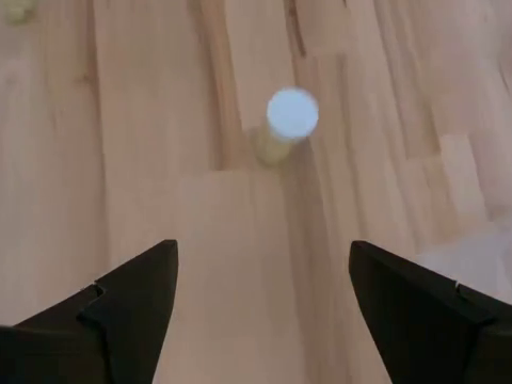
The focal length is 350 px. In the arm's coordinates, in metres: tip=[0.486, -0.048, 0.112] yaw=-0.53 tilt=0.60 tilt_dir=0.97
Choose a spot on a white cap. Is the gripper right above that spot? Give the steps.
White cap: pixel (293, 107)
Going straight down, the gripper lands at: (245, 265)
Gap right in the image ≈ 0.021 m
Gap up in the image ≈ 0.076 m
Image right, in the arm's axes = (cos(yaw), sin(yaw)) = (cos(-0.53), sin(-0.53)) = (0.863, -0.506)
Image up, in the arm's axes = (-sin(yaw), cos(yaw)) = (0.506, 0.863)
Move = gap right · image right + gap up · image up = 0.021 · (0.863, -0.506) + 0.076 · (0.506, 0.863) = (0.057, 0.055) m
Target = tip + move = (0.486, -0.048) + (0.057, 0.055) = (0.543, 0.007) m
Length of the move = √(0.057² + 0.055²) = 0.079 m
Lined up (within 0.02 m)? 0.079 ≥ 0.02, so no
